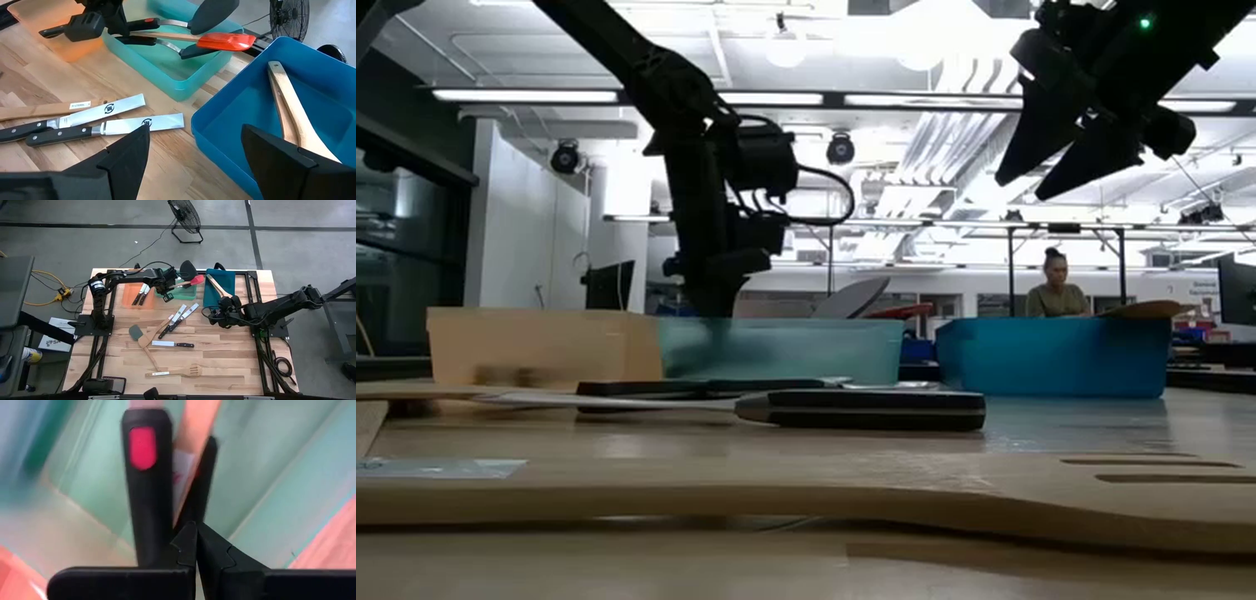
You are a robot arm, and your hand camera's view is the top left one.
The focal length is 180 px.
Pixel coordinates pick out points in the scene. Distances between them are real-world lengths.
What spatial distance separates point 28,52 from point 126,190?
1.605 feet

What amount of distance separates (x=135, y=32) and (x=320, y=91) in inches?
14.94

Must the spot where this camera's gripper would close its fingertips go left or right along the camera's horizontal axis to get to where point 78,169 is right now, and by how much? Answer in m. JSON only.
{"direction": "left", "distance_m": 0.044}

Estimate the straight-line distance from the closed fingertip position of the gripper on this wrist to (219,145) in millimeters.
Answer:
186

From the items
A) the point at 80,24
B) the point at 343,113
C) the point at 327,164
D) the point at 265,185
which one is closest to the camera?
the point at 327,164

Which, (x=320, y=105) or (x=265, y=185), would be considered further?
(x=320, y=105)

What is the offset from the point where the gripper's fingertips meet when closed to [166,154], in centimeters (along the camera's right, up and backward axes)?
(-3.4, -6.3, -16.4)

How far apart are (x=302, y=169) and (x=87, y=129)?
291 mm

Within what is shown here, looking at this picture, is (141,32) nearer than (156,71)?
No

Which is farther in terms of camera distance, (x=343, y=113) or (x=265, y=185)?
(x=343, y=113)

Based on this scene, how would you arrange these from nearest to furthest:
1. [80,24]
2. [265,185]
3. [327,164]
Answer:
[327,164]
[265,185]
[80,24]

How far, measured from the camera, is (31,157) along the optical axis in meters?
0.272

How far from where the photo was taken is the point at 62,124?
291mm

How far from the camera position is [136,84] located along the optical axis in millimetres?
350

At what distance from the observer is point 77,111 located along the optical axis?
0.316m

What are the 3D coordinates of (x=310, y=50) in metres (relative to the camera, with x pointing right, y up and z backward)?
(0.221, 0.086, -0.308)

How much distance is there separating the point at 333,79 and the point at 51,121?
0.479 meters

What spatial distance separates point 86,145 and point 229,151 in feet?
0.736

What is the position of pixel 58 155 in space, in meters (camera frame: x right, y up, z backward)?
(-0.191, -0.083, -0.273)

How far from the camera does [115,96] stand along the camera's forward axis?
13.20 inches

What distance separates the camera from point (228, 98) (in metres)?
0.303

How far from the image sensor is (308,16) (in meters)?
1.182

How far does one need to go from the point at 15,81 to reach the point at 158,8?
13.77 inches

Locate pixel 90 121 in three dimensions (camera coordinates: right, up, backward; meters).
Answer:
(-0.152, -0.034, -0.296)

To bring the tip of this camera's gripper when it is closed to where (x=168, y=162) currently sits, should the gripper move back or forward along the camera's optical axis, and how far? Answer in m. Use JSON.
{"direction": "forward", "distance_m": 0.157}

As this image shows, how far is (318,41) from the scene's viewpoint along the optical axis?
175.0 cm

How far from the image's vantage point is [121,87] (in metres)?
0.346
